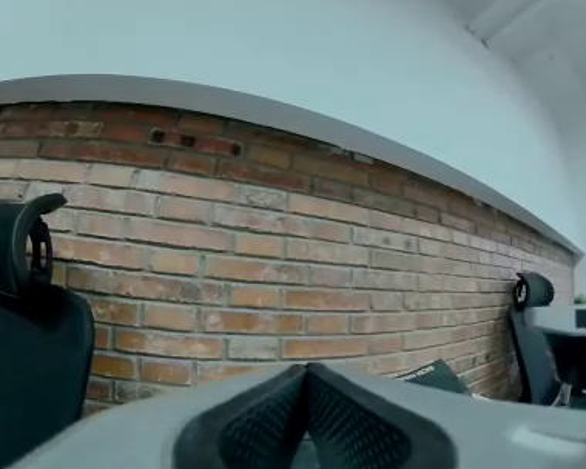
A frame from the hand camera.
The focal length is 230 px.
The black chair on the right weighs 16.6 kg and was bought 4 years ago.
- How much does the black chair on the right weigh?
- 16.6 kg
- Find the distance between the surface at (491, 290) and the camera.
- 30.1 in
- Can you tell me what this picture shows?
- A wide-angle view over a pale table shows dark gripper fingers in front, a brick wall with a white wall above it, and black office chairs to the left and right.
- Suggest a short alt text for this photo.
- Office chairs by a brick wall
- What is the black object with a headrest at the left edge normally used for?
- Sitting on
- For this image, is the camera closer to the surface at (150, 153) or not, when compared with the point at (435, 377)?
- nope
